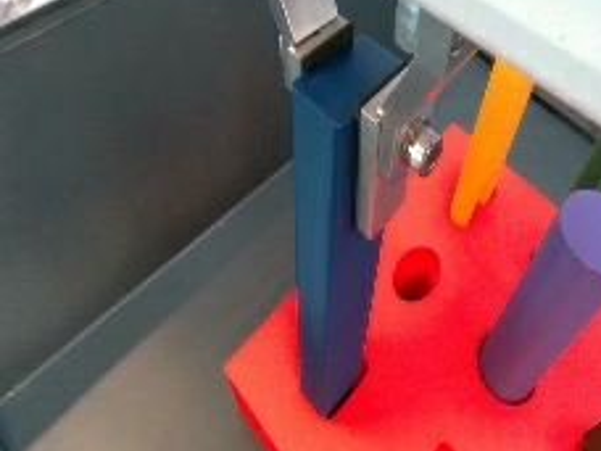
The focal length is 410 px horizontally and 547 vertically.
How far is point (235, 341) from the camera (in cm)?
29.9
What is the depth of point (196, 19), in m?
0.278
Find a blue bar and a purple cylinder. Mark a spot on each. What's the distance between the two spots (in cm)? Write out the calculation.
Blue bar: pixel (336, 265), depth ≈ 15.1 cm
Purple cylinder: pixel (594, 246), depth ≈ 15.8 cm
Gap across the image ≈ 10.1 cm
Depth gap = 15.8 - 15.1 = 0.7 cm
Total distance = √(gap across the image² + depth gap²) = √(10.1² + 0.7²) = 10.1 cm
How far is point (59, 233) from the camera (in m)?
0.265
